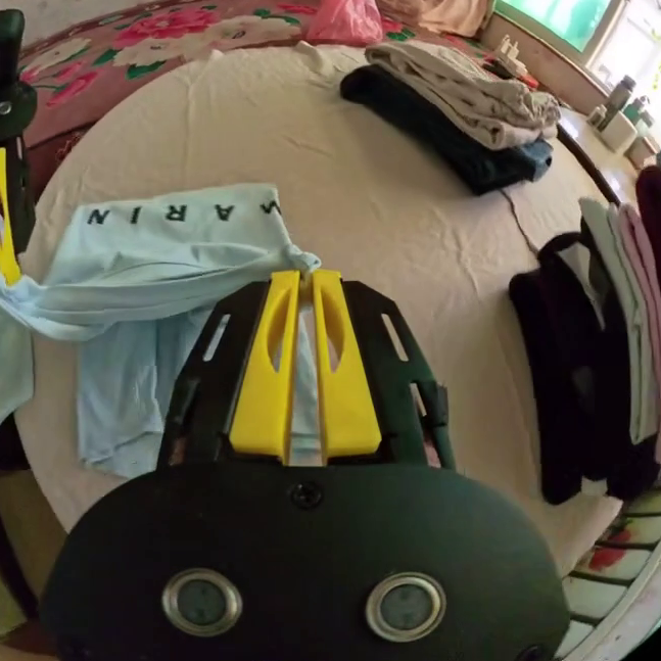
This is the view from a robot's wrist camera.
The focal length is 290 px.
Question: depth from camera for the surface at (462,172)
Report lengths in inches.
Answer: Estimated at 17.0 in.

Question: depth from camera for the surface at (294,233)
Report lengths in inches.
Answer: Estimated at 14.2 in.

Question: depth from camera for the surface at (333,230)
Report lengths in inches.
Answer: Estimated at 14.7 in.

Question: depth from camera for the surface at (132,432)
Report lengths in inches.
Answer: Estimated at 10.1 in.

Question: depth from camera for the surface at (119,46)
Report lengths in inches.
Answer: Estimated at 24.2 in.

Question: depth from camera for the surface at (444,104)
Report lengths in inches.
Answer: Estimated at 15.2 in.

